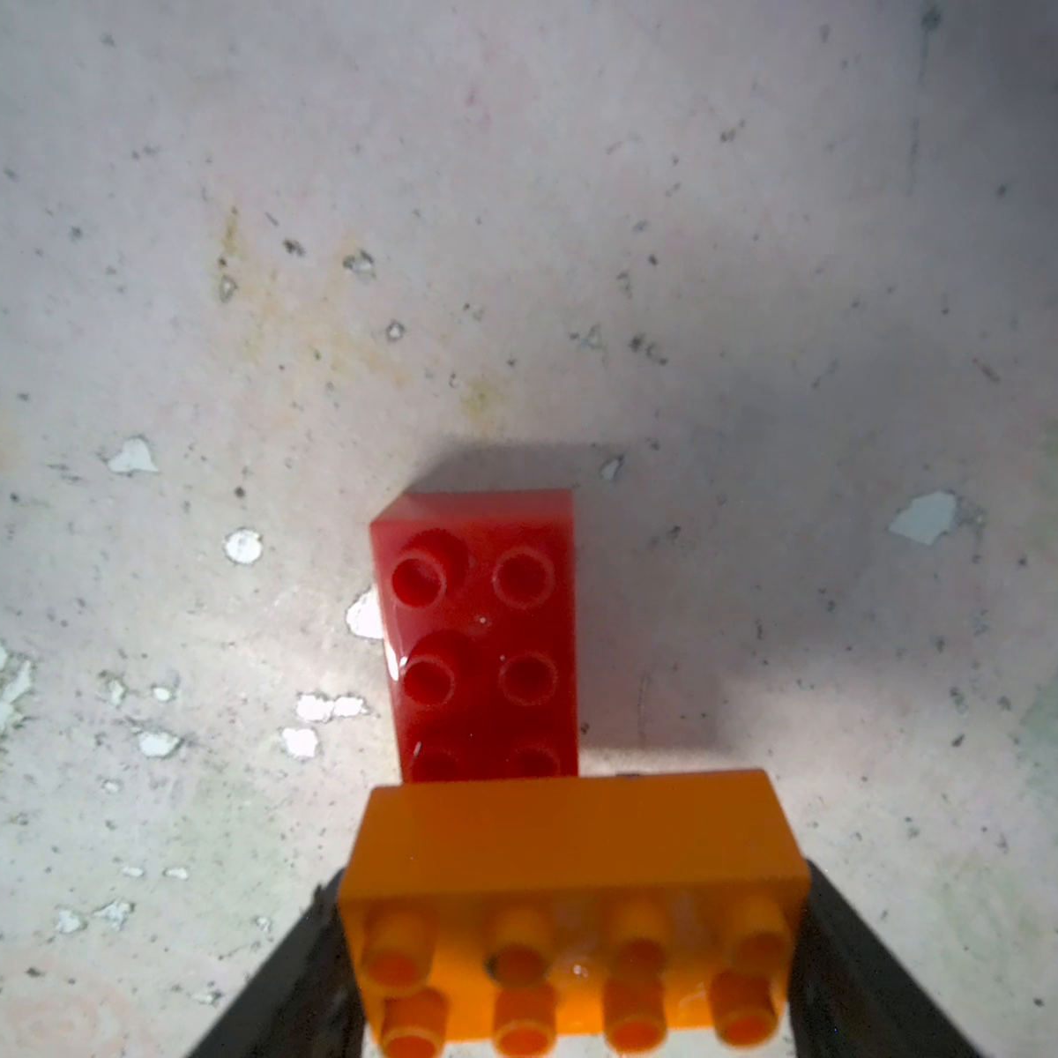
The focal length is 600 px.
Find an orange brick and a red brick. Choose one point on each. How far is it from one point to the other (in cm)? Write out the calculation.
Orange brick: at (572, 861), depth ≈ 7.9 cm
Red brick: at (479, 631), depth ≈ 9.5 cm
Gap across the image ≈ 3.0 cm
Depth gap = 9.5 - 7.9 = 1.6 cm
Distance = √(gap across the image² + depth gap²) = √(3.0² + 1.6²) = 3.4 cm
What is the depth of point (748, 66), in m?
0.093
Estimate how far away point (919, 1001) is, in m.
0.066
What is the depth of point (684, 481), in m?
0.111
